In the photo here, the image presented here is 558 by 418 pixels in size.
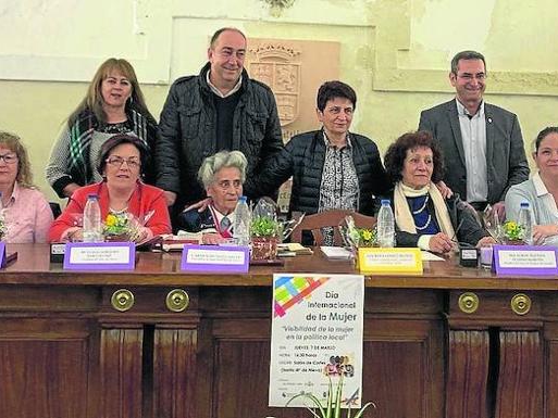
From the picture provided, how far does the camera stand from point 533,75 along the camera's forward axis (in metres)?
5.17

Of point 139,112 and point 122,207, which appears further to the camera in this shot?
point 139,112

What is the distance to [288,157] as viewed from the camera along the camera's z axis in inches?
140

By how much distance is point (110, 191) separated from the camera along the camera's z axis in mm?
3058

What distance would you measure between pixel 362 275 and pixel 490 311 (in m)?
0.41

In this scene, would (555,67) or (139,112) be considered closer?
(139,112)

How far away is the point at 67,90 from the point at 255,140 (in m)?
1.82

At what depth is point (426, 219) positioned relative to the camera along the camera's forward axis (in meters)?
3.21

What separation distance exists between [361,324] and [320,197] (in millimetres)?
1305

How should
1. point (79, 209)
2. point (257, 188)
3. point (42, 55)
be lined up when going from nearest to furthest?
1. point (79, 209)
2. point (257, 188)
3. point (42, 55)

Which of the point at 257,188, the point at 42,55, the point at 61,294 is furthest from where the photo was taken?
the point at 42,55

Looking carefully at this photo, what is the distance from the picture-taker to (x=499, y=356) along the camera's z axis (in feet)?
7.43

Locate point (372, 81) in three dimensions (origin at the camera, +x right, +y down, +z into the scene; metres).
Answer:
(0.65, -0.88, 5.10)

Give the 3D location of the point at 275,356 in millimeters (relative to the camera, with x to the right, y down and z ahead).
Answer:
(-10, 450, 2246)

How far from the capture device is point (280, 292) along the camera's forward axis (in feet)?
7.27

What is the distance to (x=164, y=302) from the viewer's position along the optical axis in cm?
222

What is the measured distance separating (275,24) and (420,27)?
1003mm

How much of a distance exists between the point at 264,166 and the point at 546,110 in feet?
8.29

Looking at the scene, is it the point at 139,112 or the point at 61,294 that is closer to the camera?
the point at 61,294

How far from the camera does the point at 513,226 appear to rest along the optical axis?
2.41m

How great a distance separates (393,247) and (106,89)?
175 centimetres

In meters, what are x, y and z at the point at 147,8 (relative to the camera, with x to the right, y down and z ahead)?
(-0.87, -1.34, 4.92)

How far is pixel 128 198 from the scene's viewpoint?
308cm
